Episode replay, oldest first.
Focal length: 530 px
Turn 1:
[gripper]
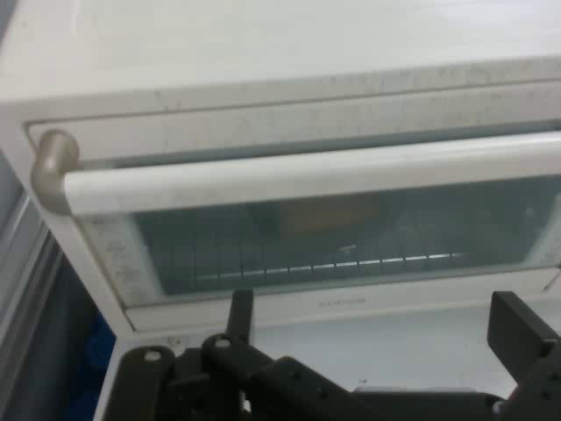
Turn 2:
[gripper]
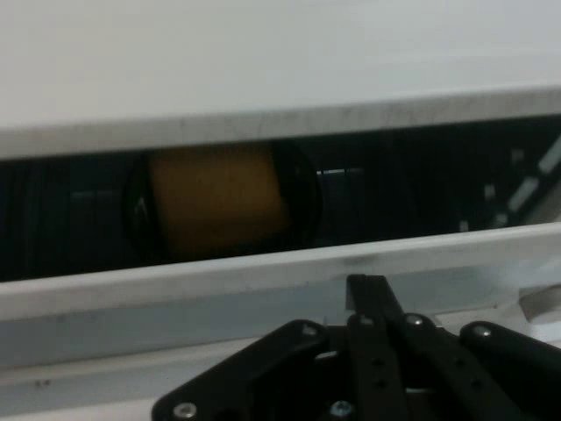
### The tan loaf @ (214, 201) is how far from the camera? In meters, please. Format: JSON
{"value_m": 0.413}

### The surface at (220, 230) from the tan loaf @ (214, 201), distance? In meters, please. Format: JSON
{"value_m": 0.023}

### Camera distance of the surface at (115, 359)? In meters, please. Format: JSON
{"value_m": 0.406}

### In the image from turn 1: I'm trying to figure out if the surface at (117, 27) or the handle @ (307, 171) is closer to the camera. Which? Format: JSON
{"value": "handle @ (307, 171)"}

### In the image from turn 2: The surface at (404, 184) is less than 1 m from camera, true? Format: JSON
{"value": true}

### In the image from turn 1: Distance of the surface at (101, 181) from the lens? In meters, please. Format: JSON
{"value_m": 0.273}

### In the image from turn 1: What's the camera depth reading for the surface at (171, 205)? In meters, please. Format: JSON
{"value_m": 0.284}

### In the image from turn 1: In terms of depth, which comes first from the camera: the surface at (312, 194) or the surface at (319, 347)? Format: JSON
{"value": "surface at (312, 194)"}

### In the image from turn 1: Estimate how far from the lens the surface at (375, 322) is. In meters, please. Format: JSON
{"value_m": 0.528}

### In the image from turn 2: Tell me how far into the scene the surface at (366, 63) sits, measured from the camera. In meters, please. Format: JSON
{"value_m": 0.202}

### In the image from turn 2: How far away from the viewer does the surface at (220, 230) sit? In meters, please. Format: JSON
{"value_m": 0.409}

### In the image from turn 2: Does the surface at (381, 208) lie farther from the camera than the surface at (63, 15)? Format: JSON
{"value": true}

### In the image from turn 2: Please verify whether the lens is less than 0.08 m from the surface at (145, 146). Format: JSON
{"value": false}

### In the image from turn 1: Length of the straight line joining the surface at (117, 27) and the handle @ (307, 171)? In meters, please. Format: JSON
{"value_m": 0.148}

